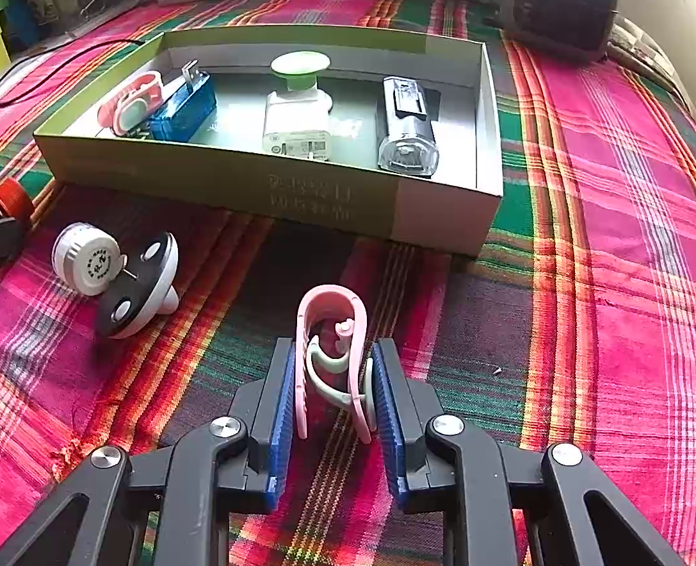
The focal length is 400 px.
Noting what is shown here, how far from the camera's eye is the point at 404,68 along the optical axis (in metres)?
0.233

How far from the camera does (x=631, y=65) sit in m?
0.313

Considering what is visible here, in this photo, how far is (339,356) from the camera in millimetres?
121

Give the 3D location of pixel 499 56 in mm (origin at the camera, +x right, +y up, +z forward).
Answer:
(135, 194, 285)

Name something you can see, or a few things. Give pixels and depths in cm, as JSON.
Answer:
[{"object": "green box", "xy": [269, 188], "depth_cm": 15.4}, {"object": "pink clip", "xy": [333, 355], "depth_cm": 12.1}]

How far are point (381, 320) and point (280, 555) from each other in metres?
0.088

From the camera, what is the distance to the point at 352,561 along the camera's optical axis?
0.095 metres

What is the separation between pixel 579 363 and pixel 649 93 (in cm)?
35.0

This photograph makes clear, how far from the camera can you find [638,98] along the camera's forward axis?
26.8cm

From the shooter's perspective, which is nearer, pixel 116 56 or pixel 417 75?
pixel 417 75

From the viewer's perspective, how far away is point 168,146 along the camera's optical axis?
0.145 metres

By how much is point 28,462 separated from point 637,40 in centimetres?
63.9

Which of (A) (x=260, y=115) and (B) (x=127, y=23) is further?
(B) (x=127, y=23)

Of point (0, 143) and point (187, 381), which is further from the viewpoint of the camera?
point (0, 143)

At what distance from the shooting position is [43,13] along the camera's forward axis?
38.7 centimetres

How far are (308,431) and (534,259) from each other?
0.116 metres

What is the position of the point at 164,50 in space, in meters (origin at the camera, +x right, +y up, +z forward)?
(-0.145, 0.182, 0.248)

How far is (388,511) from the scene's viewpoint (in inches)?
4.11
